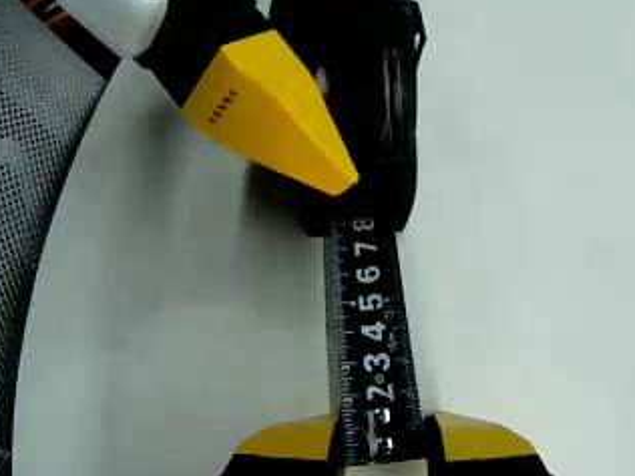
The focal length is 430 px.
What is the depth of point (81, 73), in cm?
21.6
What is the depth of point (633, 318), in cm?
13.7
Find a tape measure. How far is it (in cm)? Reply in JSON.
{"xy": [372, 364], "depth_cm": 11.6}
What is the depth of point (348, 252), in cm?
13.8
